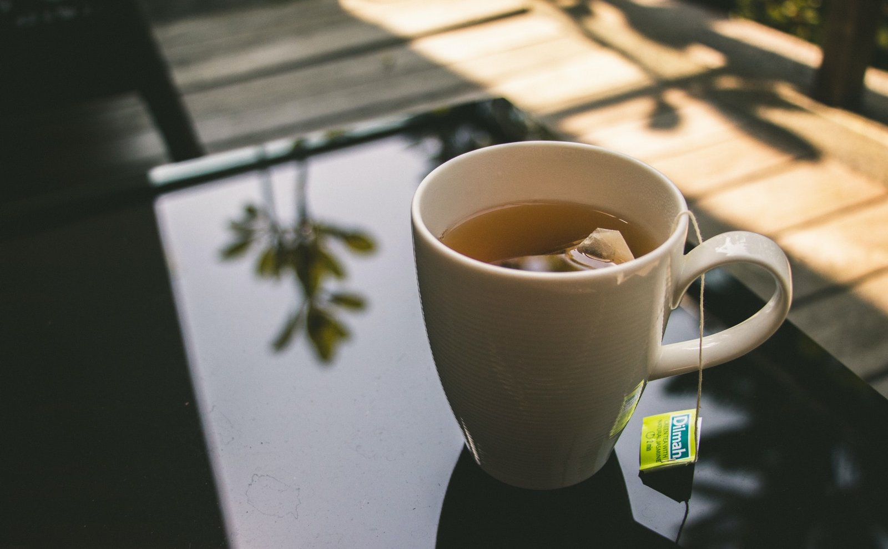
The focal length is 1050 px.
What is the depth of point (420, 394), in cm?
40.3
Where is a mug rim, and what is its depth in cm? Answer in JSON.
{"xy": [581, 273], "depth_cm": 29.6}
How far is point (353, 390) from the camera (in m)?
0.407
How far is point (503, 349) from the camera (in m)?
0.313
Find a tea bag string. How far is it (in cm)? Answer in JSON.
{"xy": [701, 304], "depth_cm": 34.6}
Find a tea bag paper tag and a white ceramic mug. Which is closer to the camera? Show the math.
Tea bag paper tag: pixel (670, 439), depth ≈ 37.0 cm
White ceramic mug: pixel (566, 322), depth ≈ 30.4 cm
Comparison: 30.4 < 37.0
Answer: white ceramic mug
